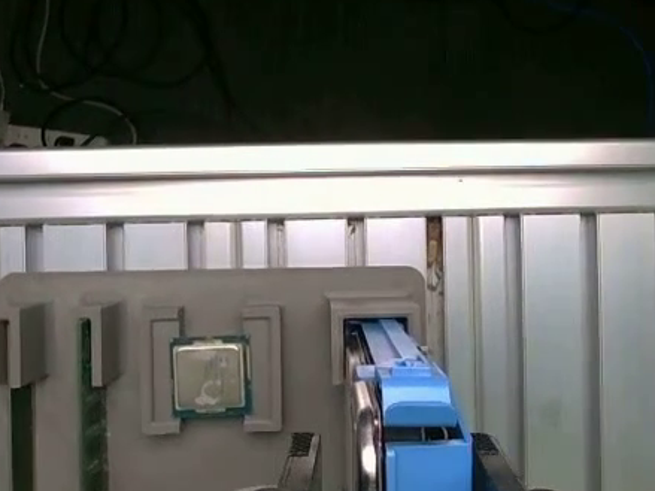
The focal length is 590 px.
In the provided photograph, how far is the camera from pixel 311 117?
1130mm

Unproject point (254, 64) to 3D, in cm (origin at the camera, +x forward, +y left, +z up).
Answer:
(112.7, 13.9, 34.6)

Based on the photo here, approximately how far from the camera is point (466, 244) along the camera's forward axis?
0.297 metres

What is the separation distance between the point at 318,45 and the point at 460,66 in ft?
0.912

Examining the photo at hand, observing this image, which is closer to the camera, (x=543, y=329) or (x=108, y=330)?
(x=108, y=330)

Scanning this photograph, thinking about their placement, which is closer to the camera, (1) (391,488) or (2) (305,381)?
(1) (391,488)

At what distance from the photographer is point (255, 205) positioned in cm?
29.7

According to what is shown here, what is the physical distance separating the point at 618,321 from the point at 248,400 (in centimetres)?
19.1

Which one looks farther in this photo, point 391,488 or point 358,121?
point 358,121

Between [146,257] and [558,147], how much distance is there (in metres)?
0.215

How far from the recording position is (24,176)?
11.66 inches

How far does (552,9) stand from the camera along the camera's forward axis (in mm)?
1122

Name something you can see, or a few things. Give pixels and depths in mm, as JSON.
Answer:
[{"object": "tray", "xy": [297, 293], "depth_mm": 290}, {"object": "tabletop", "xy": [625, 352], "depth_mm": 298}, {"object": "processor chip", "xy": [211, 378], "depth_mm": 278}, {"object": "disk", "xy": [394, 367], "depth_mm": 161}]

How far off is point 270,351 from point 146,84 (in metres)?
0.977

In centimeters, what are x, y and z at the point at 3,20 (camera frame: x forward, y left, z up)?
(113.6, 61.9, 43.1)

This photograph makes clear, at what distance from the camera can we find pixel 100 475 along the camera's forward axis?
0.926 feet

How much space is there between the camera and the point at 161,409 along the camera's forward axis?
282mm

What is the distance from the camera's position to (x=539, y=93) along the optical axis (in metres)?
1.129
